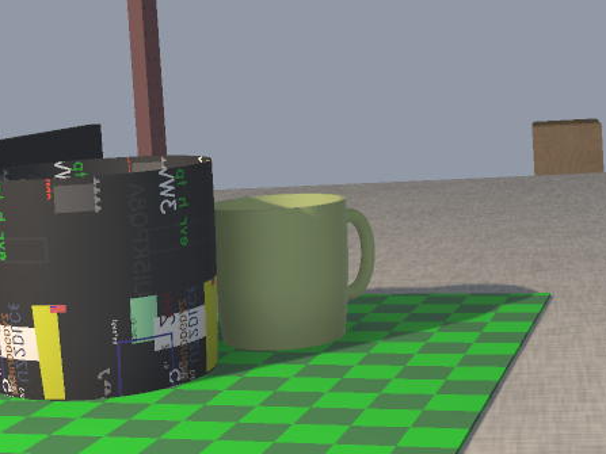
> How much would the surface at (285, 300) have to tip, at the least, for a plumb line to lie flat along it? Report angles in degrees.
5
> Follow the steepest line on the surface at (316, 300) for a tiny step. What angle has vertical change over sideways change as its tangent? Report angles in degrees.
85
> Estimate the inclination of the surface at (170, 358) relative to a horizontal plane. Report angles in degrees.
86
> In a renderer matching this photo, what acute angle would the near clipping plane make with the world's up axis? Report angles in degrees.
7
